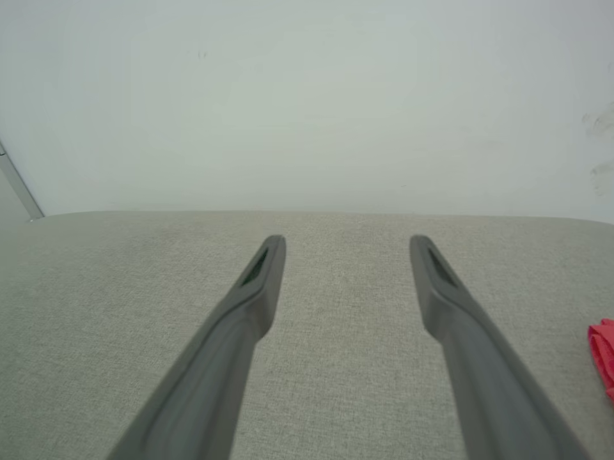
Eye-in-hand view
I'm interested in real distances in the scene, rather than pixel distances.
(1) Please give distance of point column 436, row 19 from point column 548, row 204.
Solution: 412 mm
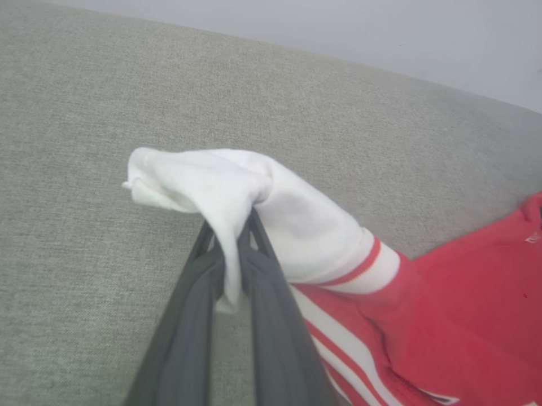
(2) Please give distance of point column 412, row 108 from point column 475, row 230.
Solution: 168 mm
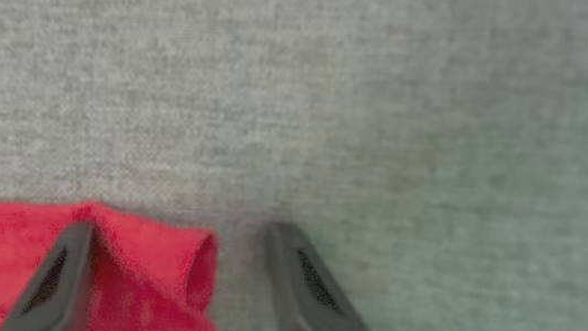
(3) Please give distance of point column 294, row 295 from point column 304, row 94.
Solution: 32 mm
